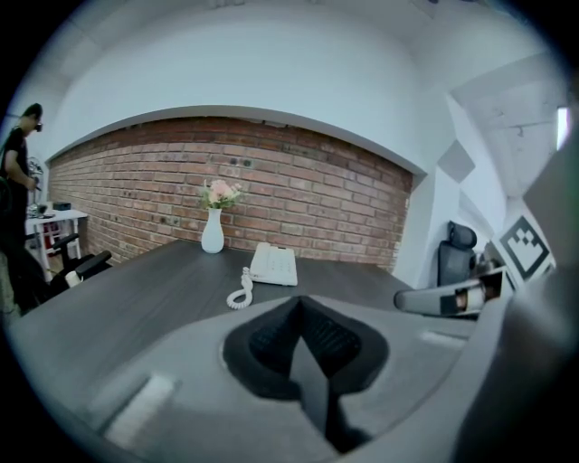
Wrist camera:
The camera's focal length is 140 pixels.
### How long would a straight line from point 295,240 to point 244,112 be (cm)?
roughly 66.7 cm

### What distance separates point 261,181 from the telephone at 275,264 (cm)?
roughly 40.5 cm

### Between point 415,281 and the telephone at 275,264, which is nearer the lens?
the telephone at 275,264

